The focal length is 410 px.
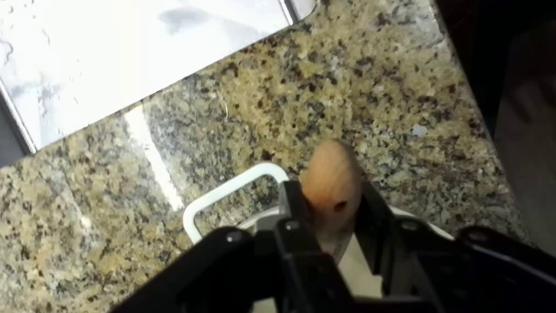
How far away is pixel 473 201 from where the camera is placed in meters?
0.375

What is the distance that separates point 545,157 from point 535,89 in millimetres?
201

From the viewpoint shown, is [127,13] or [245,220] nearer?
[245,220]

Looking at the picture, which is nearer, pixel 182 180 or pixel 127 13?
pixel 182 180

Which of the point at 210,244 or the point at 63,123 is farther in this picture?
the point at 63,123

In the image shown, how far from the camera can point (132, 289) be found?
1.258ft

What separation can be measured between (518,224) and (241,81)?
0.283m

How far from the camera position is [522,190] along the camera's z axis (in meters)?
1.242

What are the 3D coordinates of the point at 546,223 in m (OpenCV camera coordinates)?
(0.802, 0.202, 1.248)

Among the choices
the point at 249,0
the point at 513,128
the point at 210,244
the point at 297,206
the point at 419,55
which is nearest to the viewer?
the point at 210,244

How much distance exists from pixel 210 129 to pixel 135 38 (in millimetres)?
234

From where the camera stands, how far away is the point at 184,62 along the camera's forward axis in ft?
1.725

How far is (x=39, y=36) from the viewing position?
0.520 meters

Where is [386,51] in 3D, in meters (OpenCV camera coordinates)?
(0.095, -0.092, 0.365)

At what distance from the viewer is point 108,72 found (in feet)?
1.725

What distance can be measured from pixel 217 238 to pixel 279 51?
0.269 metres

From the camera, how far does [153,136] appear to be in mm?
371

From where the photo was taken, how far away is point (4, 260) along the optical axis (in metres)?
0.381

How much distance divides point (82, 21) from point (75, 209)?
0.902ft

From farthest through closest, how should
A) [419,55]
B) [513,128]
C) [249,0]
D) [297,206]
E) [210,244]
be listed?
[513,128]
[249,0]
[419,55]
[297,206]
[210,244]

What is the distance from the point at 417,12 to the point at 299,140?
149 millimetres

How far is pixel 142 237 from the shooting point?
379 millimetres

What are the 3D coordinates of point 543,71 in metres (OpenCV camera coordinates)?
(0.754, -0.241, 1.208)
